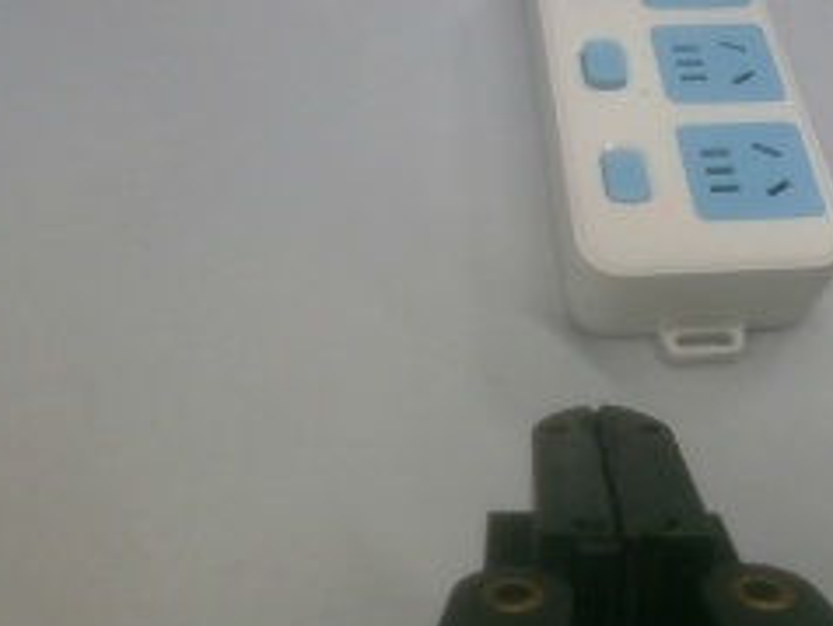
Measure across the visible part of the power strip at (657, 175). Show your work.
True size ~ 7.1 cm
Edge pixels: (559, 189), (816, 155)
Size in pixels = sqrt((816 - 559)**2 + (189 - 155)**2) = 259 px
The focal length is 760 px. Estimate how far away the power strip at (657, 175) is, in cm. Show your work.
Distance from the camera = focal length * true size / size in pixels = 760 * 7.1 / 259 = 20.8 cm
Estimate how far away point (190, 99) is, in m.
0.246
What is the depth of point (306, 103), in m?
0.248
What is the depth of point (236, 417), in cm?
19.4
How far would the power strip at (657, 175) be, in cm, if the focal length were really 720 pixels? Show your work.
Distance from the camera = focal length * true size / size in pixels = 720 * 7.1 / 259 = 19.7 cm
